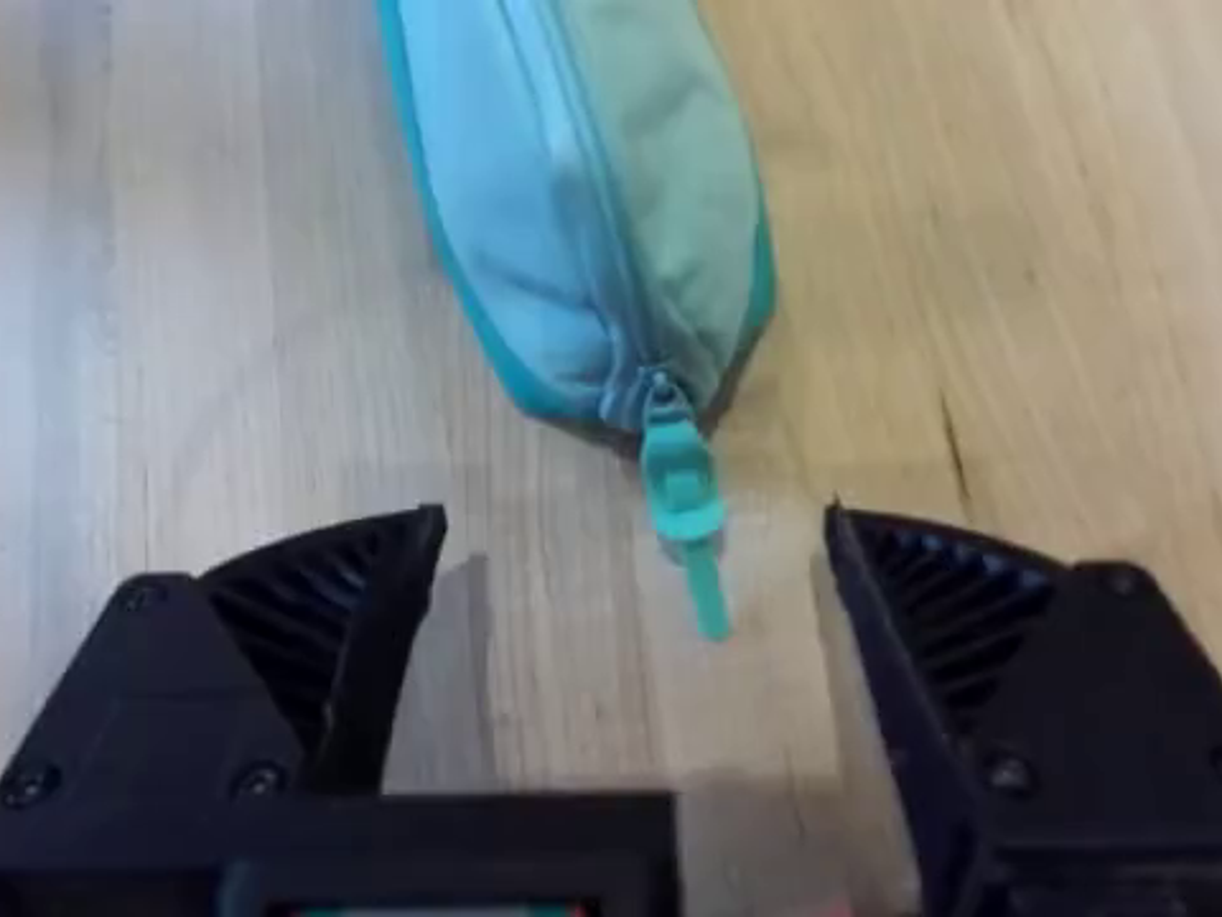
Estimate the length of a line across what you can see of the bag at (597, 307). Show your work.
Actual span ≈ 8.1 cm
Edges: (476, 336), (776, 265)
Span in pixels = √((776 - 476)² + (336 - 265)²) = 308 px
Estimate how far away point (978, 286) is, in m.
0.266
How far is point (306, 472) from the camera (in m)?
0.254
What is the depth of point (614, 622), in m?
0.242
